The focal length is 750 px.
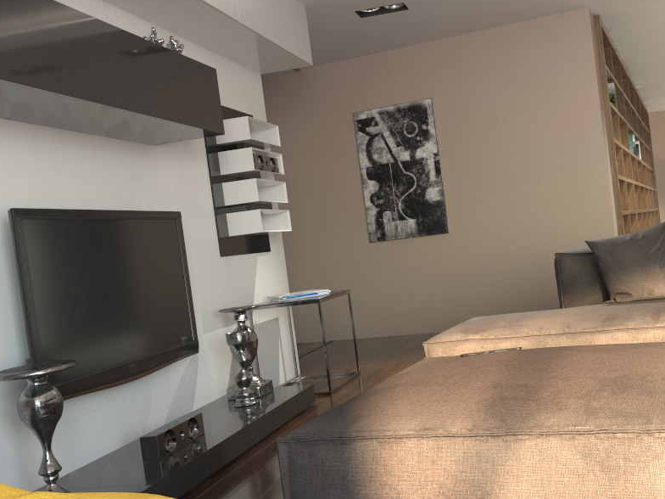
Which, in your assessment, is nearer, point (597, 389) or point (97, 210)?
point (597, 389)

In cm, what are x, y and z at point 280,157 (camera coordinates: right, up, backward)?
(-32, 59, -488)

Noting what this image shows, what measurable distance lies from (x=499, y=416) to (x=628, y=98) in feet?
25.4

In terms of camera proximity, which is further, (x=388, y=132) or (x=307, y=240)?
(x=307, y=240)

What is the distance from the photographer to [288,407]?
3.83 meters

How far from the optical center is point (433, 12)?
5.56 m

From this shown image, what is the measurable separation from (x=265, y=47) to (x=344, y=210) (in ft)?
7.95

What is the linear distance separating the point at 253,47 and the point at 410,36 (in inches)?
78.1

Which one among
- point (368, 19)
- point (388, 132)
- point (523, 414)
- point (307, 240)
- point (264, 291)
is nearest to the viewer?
point (523, 414)

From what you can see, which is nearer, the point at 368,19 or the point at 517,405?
the point at 517,405

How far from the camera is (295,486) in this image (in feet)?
6.20

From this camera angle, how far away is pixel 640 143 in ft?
32.9

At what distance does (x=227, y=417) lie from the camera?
361cm

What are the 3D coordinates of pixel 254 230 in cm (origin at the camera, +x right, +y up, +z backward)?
(-44, 11, -447)

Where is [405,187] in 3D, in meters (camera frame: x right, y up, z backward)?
(0.64, 0.55, -6.52)

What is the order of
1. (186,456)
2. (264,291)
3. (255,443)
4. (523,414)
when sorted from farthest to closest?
1. (264,291)
2. (255,443)
3. (186,456)
4. (523,414)

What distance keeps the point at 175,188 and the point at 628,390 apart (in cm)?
285

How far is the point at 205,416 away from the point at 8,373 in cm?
143

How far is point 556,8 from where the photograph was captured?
5.72 meters

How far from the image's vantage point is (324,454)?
6.08 feet

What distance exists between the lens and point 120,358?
3.18 metres

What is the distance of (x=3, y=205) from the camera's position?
9.50ft

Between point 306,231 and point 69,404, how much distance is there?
162 inches
